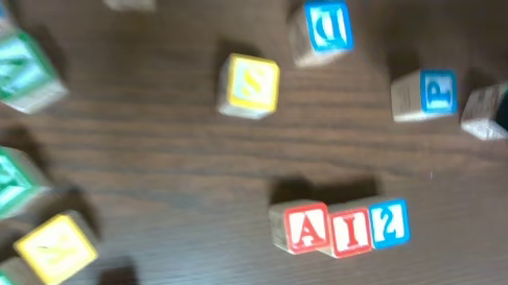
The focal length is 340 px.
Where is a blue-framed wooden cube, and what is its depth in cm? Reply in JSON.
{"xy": [319, 25], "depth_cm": 21.7}
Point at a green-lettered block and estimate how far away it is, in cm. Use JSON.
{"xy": [13, 62], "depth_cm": 18.0}
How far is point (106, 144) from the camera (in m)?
0.22
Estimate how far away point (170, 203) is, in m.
0.23
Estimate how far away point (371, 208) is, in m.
0.23
